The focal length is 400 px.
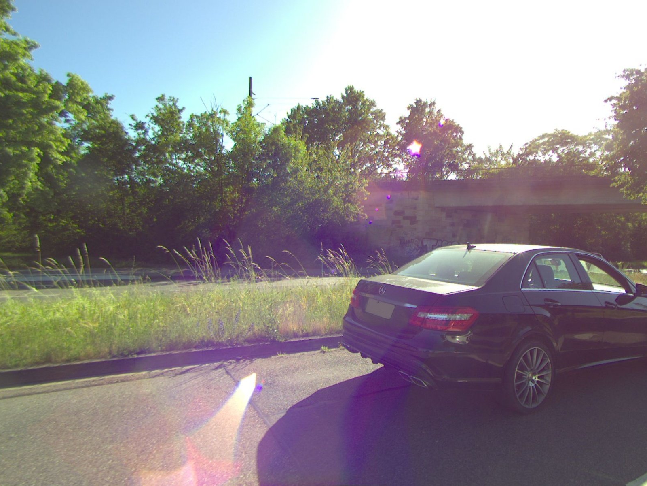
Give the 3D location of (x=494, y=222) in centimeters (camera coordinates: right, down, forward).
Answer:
(1476, -165, 3337)

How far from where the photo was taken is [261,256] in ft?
81.4

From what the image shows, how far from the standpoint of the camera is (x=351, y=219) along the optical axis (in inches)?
1051

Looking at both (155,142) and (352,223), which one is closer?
(155,142)

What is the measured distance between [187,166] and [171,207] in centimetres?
267

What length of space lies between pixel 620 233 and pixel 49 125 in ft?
190

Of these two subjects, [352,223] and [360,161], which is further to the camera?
[360,161]

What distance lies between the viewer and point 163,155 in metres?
25.2

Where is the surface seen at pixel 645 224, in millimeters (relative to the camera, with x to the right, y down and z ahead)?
(44708, -2463, 52324)

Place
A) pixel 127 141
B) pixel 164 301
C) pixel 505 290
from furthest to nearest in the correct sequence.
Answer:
pixel 127 141 > pixel 164 301 > pixel 505 290

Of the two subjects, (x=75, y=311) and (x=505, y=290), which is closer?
(x=505, y=290)

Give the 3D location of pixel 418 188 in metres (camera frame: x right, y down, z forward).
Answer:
(7.19, -3.97, 29.73)

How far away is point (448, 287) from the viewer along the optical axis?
3.23 m

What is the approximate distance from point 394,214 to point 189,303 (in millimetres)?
25372

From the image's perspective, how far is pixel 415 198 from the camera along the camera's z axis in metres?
29.8

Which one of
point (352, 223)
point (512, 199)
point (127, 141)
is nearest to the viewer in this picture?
point (127, 141)

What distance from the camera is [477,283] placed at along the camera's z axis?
3357mm

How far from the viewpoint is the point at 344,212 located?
26.3m

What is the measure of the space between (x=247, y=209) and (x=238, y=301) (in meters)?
19.6

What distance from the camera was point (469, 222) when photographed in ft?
105

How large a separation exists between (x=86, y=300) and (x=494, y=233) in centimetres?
3267

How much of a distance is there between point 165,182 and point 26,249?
1082 centimetres

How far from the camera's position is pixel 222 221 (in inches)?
1045
